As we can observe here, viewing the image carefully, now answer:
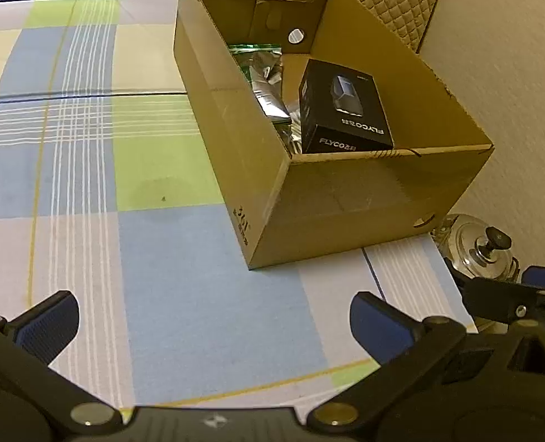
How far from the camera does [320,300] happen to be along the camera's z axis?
0.346m

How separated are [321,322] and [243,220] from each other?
10.5 centimetres

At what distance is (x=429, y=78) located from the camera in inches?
15.20

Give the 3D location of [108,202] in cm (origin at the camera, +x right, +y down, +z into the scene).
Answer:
(-14.6, -1.6, 35.1)

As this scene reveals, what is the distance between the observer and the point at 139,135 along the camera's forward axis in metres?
0.410

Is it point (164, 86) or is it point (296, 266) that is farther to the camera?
point (164, 86)

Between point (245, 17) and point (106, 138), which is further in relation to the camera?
point (245, 17)

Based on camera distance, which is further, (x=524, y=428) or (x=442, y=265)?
(x=442, y=265)

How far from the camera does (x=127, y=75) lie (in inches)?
18.30

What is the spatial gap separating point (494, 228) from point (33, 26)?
79.7 centimetres

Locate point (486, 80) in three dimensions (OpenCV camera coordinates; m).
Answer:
(0.491, -0.301, 0.811)

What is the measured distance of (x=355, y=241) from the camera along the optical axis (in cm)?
37.1

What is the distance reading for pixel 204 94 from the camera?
392mm

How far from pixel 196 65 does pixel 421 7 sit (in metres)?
0.758

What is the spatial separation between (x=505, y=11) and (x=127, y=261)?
88.4 centimetres

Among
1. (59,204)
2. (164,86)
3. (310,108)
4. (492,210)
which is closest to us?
(59,204)

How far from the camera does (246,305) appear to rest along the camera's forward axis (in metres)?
0.326

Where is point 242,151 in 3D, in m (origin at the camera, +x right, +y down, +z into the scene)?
(-0.023, -0.053, 0.315)

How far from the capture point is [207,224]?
1.195ft

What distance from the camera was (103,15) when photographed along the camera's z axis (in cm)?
53.5

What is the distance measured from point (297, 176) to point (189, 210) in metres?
0.142

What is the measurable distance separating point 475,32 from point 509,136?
0.830 ft

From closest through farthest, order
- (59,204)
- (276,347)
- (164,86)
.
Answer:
1. (276,347)
2. (59,204)
3. (164,86)
